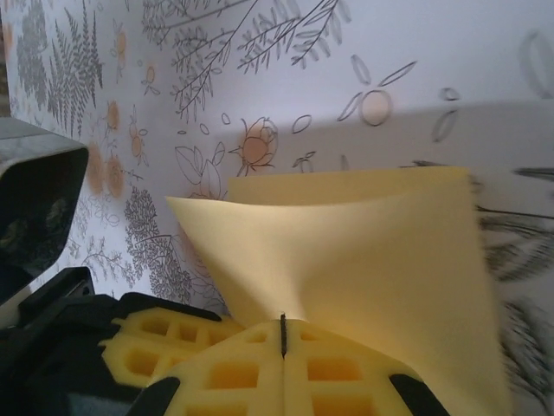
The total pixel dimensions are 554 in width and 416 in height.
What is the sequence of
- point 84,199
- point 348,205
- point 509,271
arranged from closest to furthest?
1. point 509,271
2. point 348,205
3. point 84,199

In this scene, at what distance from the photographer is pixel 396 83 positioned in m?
0.084

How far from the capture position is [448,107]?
0.076 metres

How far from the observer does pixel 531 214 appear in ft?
0.222

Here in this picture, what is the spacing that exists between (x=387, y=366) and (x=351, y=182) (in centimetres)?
4.8

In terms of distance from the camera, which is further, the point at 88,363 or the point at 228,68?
the point at 228,68

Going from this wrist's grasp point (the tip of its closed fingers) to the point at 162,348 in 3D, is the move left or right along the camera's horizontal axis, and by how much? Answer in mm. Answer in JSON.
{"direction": "left", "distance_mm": 39}

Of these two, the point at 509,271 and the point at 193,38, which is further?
the point at 193,38

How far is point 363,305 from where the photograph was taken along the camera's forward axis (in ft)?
0.321

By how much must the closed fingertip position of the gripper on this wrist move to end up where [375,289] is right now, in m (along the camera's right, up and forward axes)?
(0.025, 0.013, 0.000)

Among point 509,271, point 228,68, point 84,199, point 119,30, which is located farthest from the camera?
point 84,199

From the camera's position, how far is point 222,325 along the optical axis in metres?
0.132

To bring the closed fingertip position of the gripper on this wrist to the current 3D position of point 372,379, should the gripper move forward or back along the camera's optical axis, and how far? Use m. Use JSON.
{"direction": "back", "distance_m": 0.031}

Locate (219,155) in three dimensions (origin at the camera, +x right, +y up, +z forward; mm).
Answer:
(-25, 21, 139)

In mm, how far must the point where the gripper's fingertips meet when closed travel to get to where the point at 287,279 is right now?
29

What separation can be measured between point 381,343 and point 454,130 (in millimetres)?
60

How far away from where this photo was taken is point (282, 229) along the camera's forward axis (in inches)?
4.65

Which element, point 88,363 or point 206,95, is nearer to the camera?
point 88,363

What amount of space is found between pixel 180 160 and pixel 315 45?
0.291ft

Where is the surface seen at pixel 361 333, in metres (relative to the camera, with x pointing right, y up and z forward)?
(0.024, -0.037, 0.100)

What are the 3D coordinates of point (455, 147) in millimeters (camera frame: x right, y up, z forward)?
(40, 14, 76)

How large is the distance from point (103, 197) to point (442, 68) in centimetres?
23.6

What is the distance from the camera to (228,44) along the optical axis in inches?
5.04

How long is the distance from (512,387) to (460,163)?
51mm

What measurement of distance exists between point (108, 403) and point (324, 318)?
65mm

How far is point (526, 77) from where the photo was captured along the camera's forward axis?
0.066 meters

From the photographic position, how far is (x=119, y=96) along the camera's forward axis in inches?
8.06
